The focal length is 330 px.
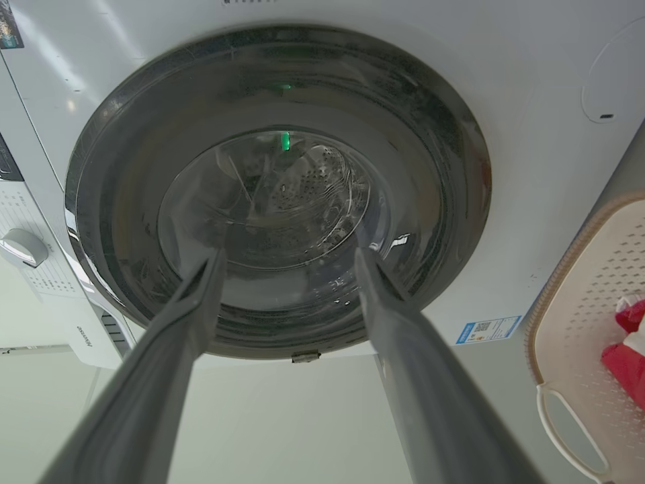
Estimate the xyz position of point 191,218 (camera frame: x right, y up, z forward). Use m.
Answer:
(-0.168, 0.031, 0.410)

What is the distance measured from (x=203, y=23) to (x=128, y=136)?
0.401 feet

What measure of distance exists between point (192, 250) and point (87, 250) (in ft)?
0.415

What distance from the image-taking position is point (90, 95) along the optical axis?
11.72 inches

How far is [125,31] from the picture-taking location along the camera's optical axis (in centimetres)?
27.4

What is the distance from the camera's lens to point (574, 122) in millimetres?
418

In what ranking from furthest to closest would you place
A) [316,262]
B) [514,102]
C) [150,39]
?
[316,262], [514,102], [150,39]

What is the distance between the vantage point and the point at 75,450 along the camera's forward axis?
2.20 inches

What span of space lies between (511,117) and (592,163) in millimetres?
160

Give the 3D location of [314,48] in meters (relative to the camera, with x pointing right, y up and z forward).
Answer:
(-0.008, 0.165, 0.279)

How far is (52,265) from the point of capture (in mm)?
412

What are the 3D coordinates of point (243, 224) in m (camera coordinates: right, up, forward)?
(-0.112, 0.026, 0.458)

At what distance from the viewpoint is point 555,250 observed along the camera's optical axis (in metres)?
0.552

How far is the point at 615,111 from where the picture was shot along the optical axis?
0.421 metres

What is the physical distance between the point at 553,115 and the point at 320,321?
41.0cm

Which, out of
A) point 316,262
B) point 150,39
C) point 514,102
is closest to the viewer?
point 150,39

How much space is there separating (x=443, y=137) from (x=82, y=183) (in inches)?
14.14

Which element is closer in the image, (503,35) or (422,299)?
(503,35)

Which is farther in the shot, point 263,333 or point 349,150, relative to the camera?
point 263,333

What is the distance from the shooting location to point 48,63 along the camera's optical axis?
27.9cm

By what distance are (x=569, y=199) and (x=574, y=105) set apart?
14.5cm

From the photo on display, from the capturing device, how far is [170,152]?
0.306m

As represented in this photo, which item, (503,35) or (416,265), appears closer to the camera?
(503,35)
